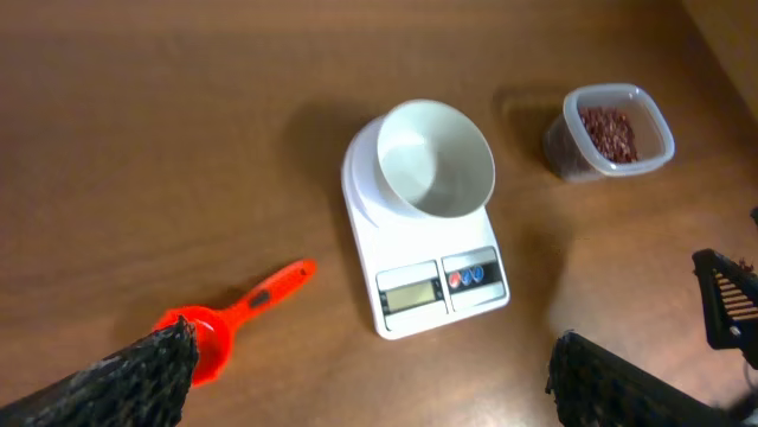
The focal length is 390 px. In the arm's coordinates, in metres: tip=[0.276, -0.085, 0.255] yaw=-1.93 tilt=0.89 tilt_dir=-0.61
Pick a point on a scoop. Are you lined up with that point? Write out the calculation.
Scoop: at (217, 324)
Going straight down, the gripper lands at: (284, 364)
Error right in the picture ≈ -0.057 m
Error up in the picture ≈ 0.029 m
Picture right, in the arm's axes = (cos(yaw), sin(yaw)) = (cos(-1.93), sin(-1.93)) = (-0.352, -0.936)
Picture up, in the arm's axes = (-sin(yaw), cos(yaw)) = (0.936, -0.352)
Move = error right × picture right + error up × picture up = -0.057 × (-0.352, -0.936) + 0.029 × (0.936, -0.352) = (0.047, 0.043) m
New position = tip + move = (0.276, -0.085) + (0.047, 0.043) = (0.323, -0.042) m
Length of the move = √(0.047² + 0.043²) = 0.064 m
Lined up (within 0.02 m)? 0.064 ≥ 0.02, so no
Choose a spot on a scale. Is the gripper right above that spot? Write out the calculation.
Scale: at (430, 256)
Going straight down, the gripper lands at: (284, 364)
Error right in the picture ≈ 0.131 m
Error up in the picture ≈ 0.104 m
Picture right, in the arm's axes = (cos(yaw), sin(yaw)) = (cos(-1.93), sin(-1.93)) = (-0.352, -0.936)
Picture up, in the arm's axes = (-sin(yaw), cos(yaw)) = (0.936, -0.352)
Move = error right × picture right + error up × picture up = 0.131 × (-0.352, -0.936) + 0.104 × (0.936, -0.352) = (0.051, -0.159) m
New position = tip + move = (0.276, -0.085) + (0.051, -0.159) = (0.327, -0.244) m
Length of the move = √(0.051² + (-0.159)²) = 0.167 m
Lined up (within 0.02 m)? 0.167 ≥ 0.02, so no
